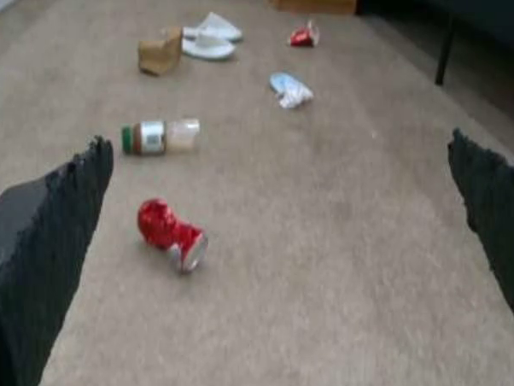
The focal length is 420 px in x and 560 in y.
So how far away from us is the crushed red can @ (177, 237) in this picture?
63.7 cm
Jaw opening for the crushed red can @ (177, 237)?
6.1 cm
